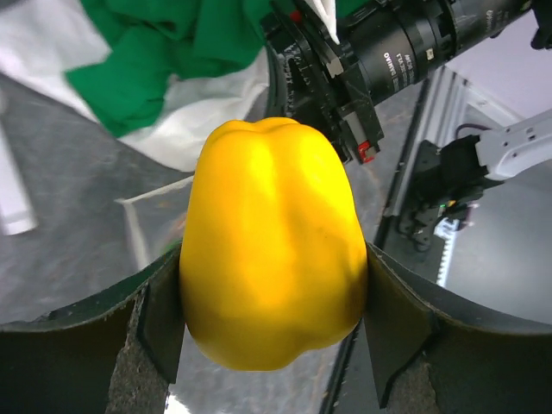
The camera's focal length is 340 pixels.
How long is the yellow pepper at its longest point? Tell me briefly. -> I'd guess 9.1 centimetres.
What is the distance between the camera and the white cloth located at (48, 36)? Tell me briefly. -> Around 46.1 centimetres.
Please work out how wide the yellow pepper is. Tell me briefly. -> Best guess: 6.4 centimetres.
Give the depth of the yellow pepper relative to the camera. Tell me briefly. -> Approximately 10.9 centimetres.
